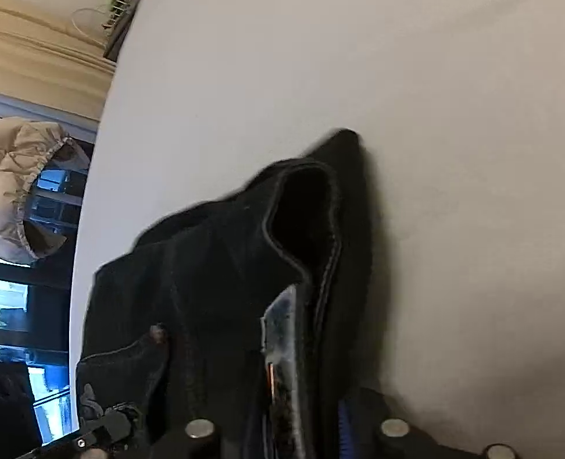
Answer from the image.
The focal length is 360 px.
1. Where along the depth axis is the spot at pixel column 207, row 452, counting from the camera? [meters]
0.072 m
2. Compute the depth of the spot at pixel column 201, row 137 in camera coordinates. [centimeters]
25.7 cm
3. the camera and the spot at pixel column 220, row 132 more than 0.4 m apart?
No
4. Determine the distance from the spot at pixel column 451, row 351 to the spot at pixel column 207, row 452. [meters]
0.076 m
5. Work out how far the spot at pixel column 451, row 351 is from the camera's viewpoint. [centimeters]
9.7 cm
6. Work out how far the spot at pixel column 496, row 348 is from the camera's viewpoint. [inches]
3.4 in
